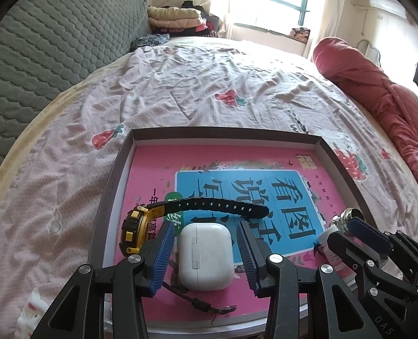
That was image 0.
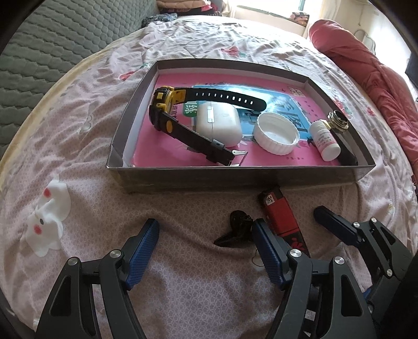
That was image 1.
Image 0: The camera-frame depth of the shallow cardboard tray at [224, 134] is 23.4 centimeters.
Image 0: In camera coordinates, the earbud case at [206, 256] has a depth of 12.1 centimeters.
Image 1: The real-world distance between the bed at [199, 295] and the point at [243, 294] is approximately 3.4 centimeters.
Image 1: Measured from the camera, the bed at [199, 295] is 9.5 centimeters away.
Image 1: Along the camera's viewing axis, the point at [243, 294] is 9.6 centimeters out.
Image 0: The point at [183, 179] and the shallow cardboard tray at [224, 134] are 8.6 centimeters apart.
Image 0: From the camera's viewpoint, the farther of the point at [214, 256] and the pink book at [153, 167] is the pink book at [153, 167].
